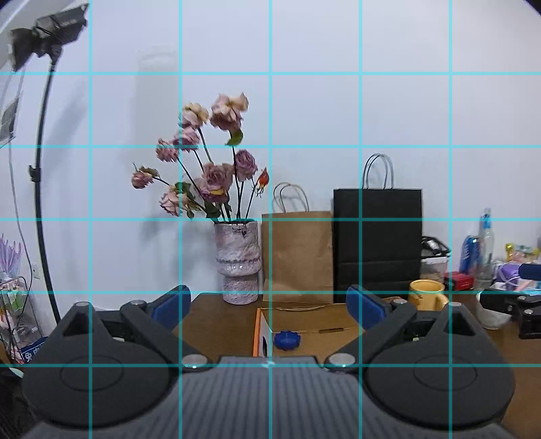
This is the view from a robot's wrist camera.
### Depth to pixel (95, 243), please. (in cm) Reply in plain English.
Its depth is about 88.7 centimetres.

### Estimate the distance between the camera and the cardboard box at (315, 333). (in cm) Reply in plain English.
Roughly 53.1 centimetres from the viewpoint.

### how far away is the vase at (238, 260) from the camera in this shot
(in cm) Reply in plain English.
Somewhere near 68.4 centimetres.

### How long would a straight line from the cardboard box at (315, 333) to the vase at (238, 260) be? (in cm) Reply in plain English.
About 28.6 centimetres apart.

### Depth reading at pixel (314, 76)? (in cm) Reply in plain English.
Somewhere near 71.4 centimetres.

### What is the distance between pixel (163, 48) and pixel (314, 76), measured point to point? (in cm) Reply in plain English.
Somewhere around 61.0 centimetres.

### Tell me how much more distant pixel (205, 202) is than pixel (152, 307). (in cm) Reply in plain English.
58.0 centimetres.

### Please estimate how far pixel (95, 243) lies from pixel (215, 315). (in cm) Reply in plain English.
Around 66.4 centimetres.

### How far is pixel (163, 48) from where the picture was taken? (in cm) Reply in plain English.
The depth is 75.5 centimetres.

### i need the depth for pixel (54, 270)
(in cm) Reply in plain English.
Estimated at 95.2 centimetres.

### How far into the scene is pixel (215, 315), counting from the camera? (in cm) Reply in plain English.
Approximately 64.2 centimetres.

